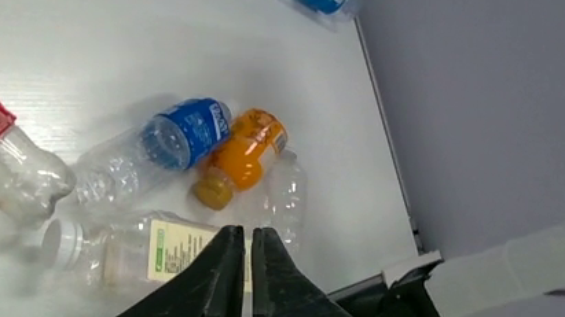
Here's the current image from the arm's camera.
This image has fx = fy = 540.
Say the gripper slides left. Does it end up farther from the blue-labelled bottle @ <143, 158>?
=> no
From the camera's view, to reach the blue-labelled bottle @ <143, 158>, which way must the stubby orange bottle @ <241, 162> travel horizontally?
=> left
